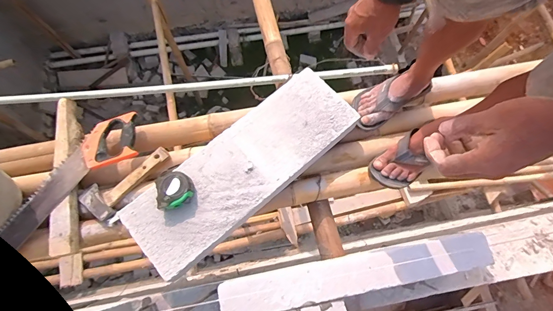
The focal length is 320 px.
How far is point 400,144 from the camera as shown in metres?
0.82

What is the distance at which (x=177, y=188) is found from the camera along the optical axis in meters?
0.71

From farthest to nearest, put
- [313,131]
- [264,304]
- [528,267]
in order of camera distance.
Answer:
1. [528,267]
2. [313,131]
3. [264,304]

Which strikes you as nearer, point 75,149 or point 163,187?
point 163,187

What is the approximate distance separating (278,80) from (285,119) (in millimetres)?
218

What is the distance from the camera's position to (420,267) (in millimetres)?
696

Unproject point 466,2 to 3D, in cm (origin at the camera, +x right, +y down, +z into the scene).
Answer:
(27.7, -22.4, 47.4)

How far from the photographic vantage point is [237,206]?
73.9 centimetres

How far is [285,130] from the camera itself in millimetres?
809

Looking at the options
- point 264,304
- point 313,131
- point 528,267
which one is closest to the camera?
point 264,304

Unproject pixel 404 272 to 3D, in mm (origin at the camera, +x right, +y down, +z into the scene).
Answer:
(272, 249, 690)

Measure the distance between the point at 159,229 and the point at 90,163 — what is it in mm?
255

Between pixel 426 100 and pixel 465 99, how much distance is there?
3.92 inches

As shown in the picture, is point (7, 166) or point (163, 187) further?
point (7, 166)

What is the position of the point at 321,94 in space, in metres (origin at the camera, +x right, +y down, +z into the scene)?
(0.114, -0.157, 0.832)

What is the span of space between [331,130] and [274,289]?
38.9 centimetres

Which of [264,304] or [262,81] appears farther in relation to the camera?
[262,81]

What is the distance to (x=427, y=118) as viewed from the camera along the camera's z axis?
0.93 metres

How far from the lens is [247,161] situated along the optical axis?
2.543 ft

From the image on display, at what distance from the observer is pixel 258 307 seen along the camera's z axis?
0.67 meters

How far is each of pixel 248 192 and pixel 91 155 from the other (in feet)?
1.33

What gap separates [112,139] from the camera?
0.88 metres

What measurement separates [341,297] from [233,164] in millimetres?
375
